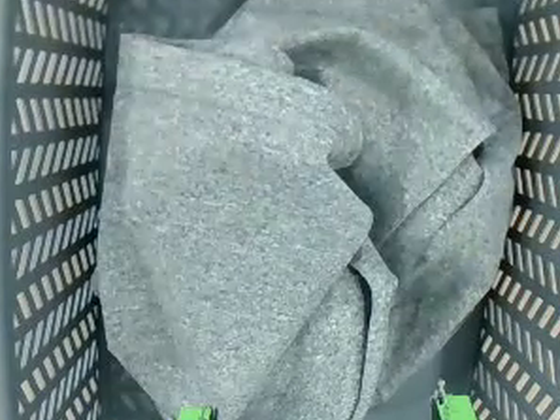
Query: How much distance separates the camera from the dark grey T-shirt located at [283, 249] (centimetres)? No need to be exact. Don't use digits.
Result: twenty-five centimetres
Query: Measure how far the dark grey T-shirt located at [283, 249] and point [172, 83] are from each other. Give it in centimetres. No need to be exact. Don't use digits.
Result: seven centimetres
Query: Please tell me the depth of point [483, 177] as seen from the camera. Give it in centimetres. No need to be exact. Don't use digits.
Result: twenty-six centimetres
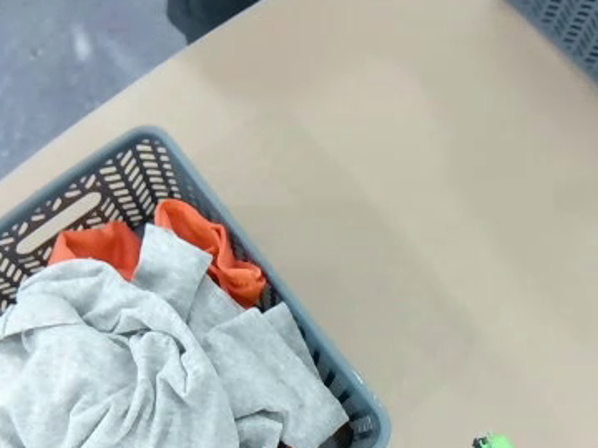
Query: How much distance separates the camera from the light grey sweatshirt located at [130, 390] (centimetres)? No need to be exact. Don't use digits.
Result: thirty-four centimetres
Query: Measure how far point [249, 67] and the light grey sweatshirt located at [130, 390] are from each other. Give it in centimetres. No need to be exact. Don't use digits.
Result: forty centimetres
Query: Please tell me the depth of point [573, 249] as seen from the camera. Give it in centimetres. No need to be exact. Don't use digits.
Result: fifty-five centimetres
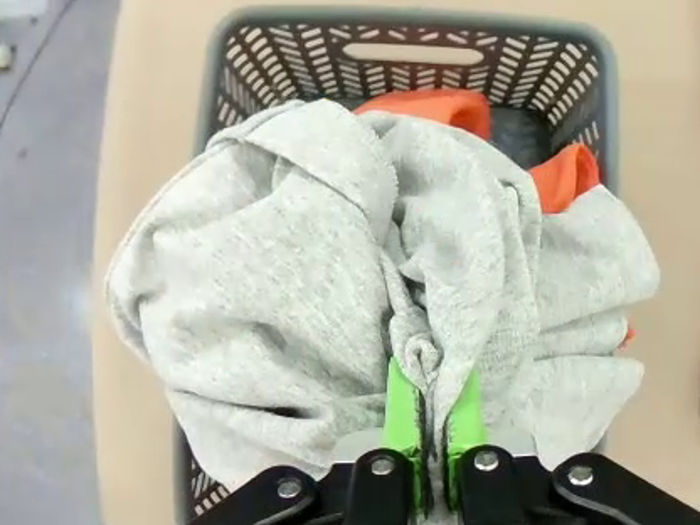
Query: How much distance separates the camera from point [586, 244] (centimetres)? No need to be exact. Don't use digits.
Result: nineteen centimetres
Query: Measure how far point [586, 244] and point [682, 355] are from each other. Give it in centimetres. No need to be exact. Don't use digits.
Result: twenty-eight centimetres
Query: Please tell me the depth of point [463, 374] as seen from the camera. Give it in centimetres. No need to be exact. Don't use digits.
Result: fourteen centimetres
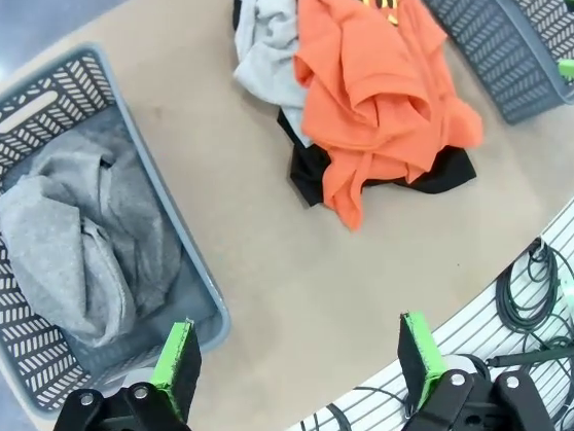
Query: How much distance separates the camera from the dark grey T-shirt located at [64, 247] (centimetres)? No need to be exact. Don't use digits.
Result: thirty-one centimetres
Query: Measure how far the grey lattice plastic basket located at [29, 113] and the dark grey T-shirt located at [64, 247] are from each other. Give it in centimetres. No need to be exact. Don't use digits.
Result: seventeen centimetres
Query: Please tell me the depth of point [513, 214] as seen from the camera. Give it in centimetres. No need to be exact. Don't use digits.
Result: forty-seven centimetres
